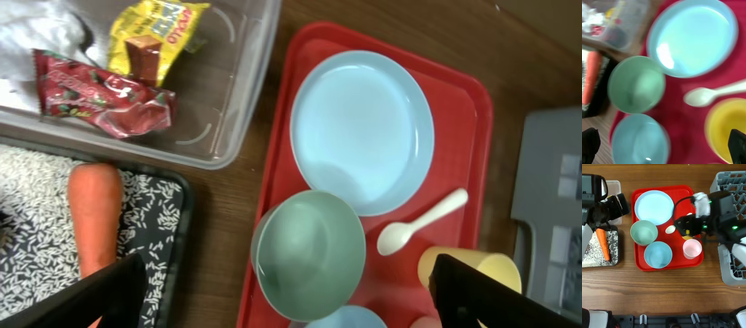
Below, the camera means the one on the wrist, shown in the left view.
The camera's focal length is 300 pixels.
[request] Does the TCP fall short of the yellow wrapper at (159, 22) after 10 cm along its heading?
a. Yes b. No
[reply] a
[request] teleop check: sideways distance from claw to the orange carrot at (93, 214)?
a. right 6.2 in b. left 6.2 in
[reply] b
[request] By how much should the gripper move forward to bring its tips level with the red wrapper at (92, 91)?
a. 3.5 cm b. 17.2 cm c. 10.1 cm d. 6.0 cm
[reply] b
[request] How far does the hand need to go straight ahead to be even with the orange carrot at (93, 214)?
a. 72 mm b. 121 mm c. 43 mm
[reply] b
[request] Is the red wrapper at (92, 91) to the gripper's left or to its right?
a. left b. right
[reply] a
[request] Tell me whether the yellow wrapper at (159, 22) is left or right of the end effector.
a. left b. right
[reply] a
